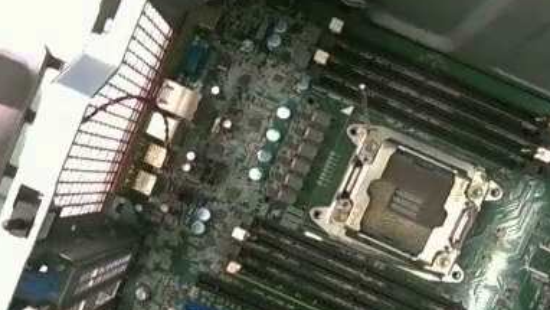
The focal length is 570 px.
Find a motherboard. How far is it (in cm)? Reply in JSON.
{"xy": [367, 227], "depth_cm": 35.3}
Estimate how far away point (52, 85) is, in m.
0.210
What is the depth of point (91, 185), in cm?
29.7
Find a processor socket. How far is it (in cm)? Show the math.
Location: (408, 199)
Edge pixels: (345, 175), (469, 230)
Apparent size = √((469 − 345)² + (230 − 175)²) = 136 px
Real size ≈ 8.3 cm
Distance = focal length × real size ÷ apparent size = 570 × 8.3 ÷ 136 = 34.8 cm
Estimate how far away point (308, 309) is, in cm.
35.7
